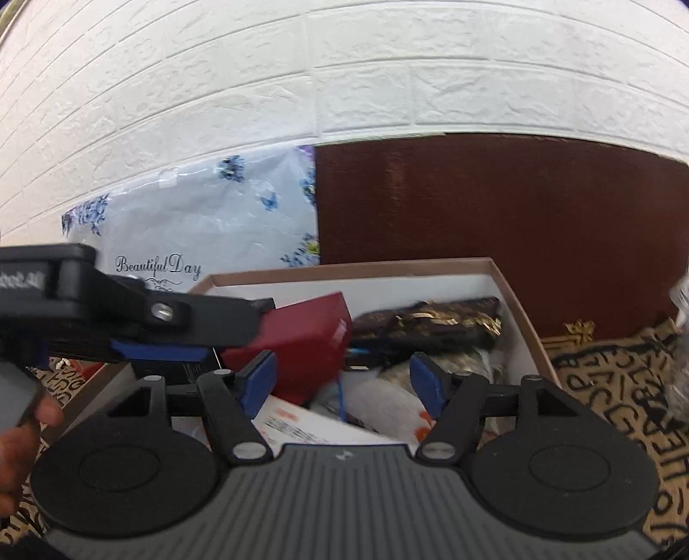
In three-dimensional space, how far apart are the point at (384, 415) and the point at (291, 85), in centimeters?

The real-world distance between the point at (384, 415) and the point at (291, 85) is approximately 32.4 centimeters.

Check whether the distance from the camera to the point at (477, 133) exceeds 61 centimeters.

no

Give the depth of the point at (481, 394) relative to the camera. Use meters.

From the viewpoint of this photo, the point at (481, 394) is 0.082 meters away.

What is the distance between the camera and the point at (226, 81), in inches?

The camera is separated from the point at (226, 81) by 11.8 inches.

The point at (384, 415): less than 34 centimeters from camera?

yes

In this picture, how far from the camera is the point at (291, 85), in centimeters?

Looking through the camera, the point at (291, 85) is about 29.6 centimeters away.

